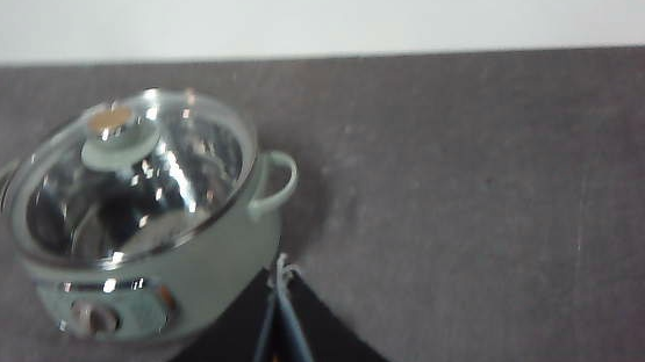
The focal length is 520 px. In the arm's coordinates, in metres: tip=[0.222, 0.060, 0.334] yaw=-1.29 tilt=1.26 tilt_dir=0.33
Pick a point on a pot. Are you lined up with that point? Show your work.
Pot: pixel (181, 286)
Where the gripper would land, going straight down: below the picture
Error right in the picture ≈ -0.111 m
Error up in the picture ≈ 0.185 m
Picture right, in the arm's axes = (cos(yaw), sin(yaw)) = (cos(-1.29), sin(-1.29)) = (0.277, -0.961)
Picture up, in the arm's axes = (-sin(yaw), cos(yaw)) = (0.961, 0.277)
Move = error right · picture right + error up · picture up = -0.111 · (0.277, -0.961) + 0.185 · (0.961, 0.277) = (0.147, 0.158) m
Target = tip + move = (0.222, 0.060) + (0.147, 0.158) = (0.369, 0.218) m
Distance to move = √(0.147² + 0.158²) = 0.216 m
Lined up (within 0.02 m)? 0.216 ≥ 0.02, so no
